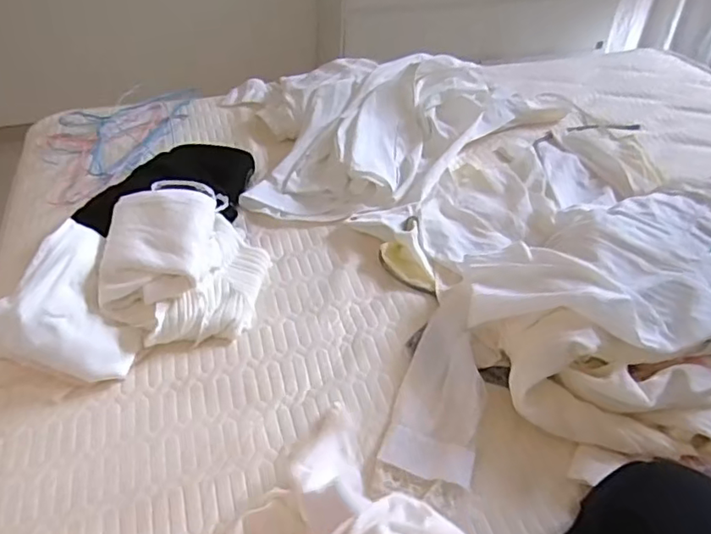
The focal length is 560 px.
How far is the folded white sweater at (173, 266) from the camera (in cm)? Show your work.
Edge pixels: (98, 265), (271, 264)
True size ≈ 25.4 cm
Size in the image = √((271 - 98)² + (265 - 264)²) = 173 px
Distance = focal length × true size / size in the image = 560 × 25.4 / 173 = 82.2 cm
